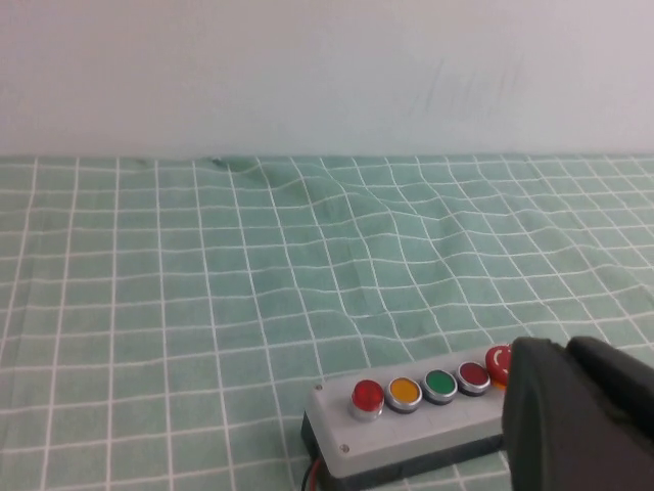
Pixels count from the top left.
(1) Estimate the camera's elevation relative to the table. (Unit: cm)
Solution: 47.0
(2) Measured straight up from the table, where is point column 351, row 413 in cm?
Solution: 6.7
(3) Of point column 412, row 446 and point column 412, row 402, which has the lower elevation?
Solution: point column 412, row 446
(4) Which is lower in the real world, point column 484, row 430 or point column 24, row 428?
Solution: point column 24, row 428
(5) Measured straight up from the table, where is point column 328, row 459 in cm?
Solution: 4.2
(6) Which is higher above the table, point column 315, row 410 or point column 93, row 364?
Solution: point column 315, row 410
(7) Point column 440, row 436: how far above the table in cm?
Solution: 5.8
